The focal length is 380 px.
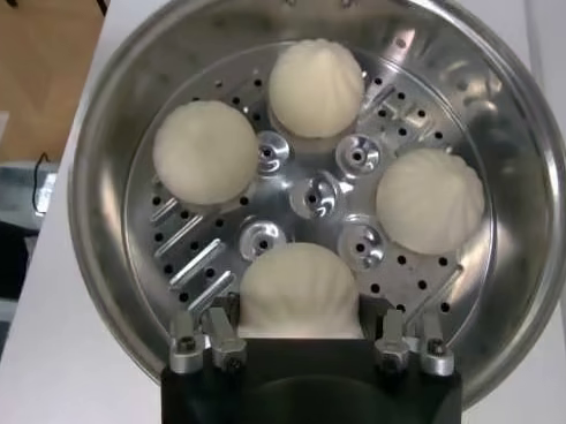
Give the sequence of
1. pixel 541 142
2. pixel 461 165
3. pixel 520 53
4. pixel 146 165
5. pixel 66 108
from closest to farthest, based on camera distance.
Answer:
1. pixel 541 142
2. pixel 461 165
3. pixel 146 165
4. pixel 520 53
5. pixel 66 108

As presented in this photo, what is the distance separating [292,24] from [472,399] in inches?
11.43

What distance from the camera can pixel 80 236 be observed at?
210 millimetres

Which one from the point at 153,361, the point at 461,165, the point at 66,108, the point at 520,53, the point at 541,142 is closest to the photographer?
the point at 153,361

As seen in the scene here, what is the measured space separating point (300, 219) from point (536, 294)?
156 mm

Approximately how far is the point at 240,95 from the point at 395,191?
15.2 cm

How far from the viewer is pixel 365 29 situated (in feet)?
1.00

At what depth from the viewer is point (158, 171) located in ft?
0.87

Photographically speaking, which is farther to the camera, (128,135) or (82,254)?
(128,135)

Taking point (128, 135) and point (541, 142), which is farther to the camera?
point (128, 135)

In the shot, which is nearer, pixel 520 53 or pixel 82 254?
pixel 82 254

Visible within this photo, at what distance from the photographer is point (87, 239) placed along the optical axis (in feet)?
0.69

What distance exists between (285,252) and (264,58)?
0.598 ft

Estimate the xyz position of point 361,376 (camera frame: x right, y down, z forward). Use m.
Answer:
(0.030, 0.063, 0.144)

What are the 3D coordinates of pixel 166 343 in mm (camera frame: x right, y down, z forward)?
(-75, 85, 241)

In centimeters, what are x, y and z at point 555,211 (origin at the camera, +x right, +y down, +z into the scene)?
(15.6, 0.0, 21.6)

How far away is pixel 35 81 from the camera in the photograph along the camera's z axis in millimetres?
1369

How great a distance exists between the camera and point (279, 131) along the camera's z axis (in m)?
0.31

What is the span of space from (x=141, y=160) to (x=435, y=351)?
0.24 m

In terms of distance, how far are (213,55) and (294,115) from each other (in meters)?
0.09

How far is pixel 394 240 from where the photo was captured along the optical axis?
27.5cm

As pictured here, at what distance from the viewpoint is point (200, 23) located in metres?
0.27

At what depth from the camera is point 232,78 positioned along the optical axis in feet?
1.04
